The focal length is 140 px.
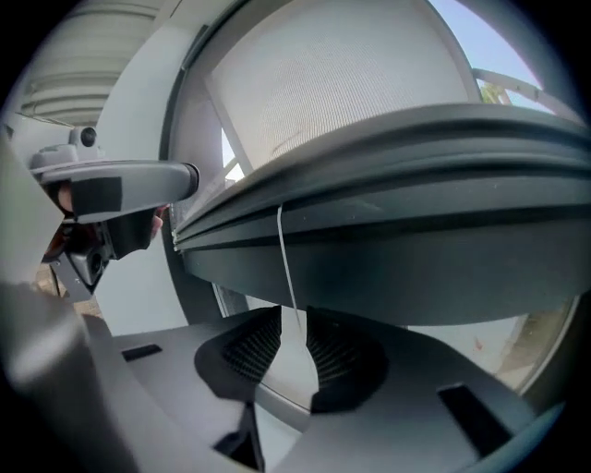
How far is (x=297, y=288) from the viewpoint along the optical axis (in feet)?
0.376

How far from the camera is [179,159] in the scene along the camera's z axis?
1.063ft

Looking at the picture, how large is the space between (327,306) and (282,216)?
7.9cm

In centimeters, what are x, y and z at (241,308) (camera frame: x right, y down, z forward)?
(-19.4, 25.8, 47.0)

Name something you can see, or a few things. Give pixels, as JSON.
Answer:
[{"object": "thin white cord", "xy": [283, 246]}]

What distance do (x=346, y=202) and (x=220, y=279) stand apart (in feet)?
0.709

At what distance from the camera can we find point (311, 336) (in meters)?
0.092

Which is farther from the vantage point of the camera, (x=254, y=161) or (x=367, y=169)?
(x=254, y=161)

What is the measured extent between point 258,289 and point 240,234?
2.55 inches

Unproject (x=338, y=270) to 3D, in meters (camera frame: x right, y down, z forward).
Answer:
(0.030, 0.022, 0.091)

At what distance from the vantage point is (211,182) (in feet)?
1.394

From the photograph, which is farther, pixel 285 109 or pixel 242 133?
pixel 242 133

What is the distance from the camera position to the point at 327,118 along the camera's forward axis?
32.4 cm

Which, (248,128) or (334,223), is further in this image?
(248,128)

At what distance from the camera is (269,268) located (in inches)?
5.18

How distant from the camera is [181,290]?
1.123ft

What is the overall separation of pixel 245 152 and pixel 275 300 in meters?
0.580

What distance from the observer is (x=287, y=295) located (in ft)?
0.407
